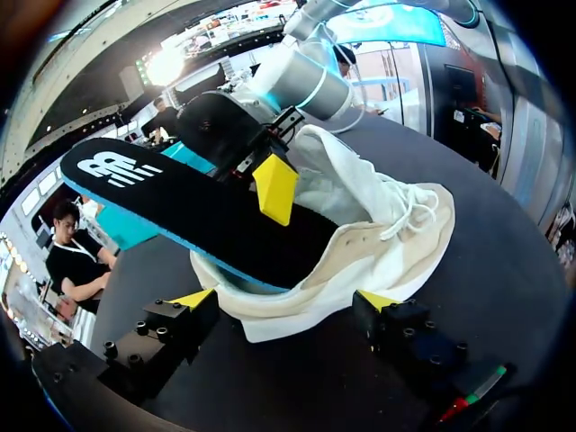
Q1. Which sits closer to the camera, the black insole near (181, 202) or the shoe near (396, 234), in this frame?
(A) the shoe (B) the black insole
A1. (B) the black insole

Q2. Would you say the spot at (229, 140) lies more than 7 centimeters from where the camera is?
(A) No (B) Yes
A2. (B) Yes

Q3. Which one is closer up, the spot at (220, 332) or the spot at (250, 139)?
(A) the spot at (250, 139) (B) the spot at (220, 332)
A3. (A) the spot at (250, 139)

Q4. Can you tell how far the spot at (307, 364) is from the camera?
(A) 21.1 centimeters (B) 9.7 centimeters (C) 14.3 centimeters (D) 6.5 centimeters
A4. (C) 14.3 centimeters

